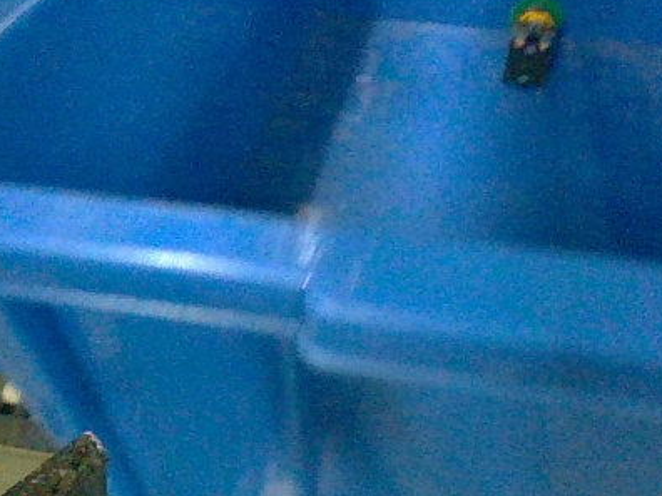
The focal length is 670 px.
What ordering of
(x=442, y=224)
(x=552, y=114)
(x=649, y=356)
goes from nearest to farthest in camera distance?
(x=649, y=356) < (x=442, y=224) < (x=552, y=114)

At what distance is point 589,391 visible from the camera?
0.369 feet

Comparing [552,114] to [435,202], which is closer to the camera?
[435,202]

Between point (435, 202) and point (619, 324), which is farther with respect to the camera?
point (435, 202)

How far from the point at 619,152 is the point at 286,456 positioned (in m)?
0.361

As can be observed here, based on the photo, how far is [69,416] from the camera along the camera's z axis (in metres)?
0.186

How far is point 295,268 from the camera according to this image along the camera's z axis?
12.0 cm

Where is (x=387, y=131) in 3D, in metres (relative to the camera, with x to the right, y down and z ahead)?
(0.038, -0.079, 0.468)

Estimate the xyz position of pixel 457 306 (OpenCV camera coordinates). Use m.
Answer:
(0.021, 0.010, 0.113)

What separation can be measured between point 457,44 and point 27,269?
0.480 metres

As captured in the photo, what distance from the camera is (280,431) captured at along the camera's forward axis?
0.173 metres

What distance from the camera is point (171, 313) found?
128 millimetres

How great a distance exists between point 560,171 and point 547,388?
0.354 meters

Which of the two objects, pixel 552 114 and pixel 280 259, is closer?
pixel 280 259

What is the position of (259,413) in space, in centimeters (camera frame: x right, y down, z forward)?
(-1.8, 4.3, 16.9)

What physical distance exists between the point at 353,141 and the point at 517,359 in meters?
0.359

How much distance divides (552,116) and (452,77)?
8.1 cm

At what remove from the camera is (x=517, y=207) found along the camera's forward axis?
1.367ft

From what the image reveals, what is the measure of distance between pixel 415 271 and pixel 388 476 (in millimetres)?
86

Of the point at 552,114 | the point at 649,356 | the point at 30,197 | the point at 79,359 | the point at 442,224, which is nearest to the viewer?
the point at 649,356

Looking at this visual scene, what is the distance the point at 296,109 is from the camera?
1.573ft

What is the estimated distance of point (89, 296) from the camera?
13.0 centimetres

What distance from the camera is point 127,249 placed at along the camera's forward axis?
0.124 meters
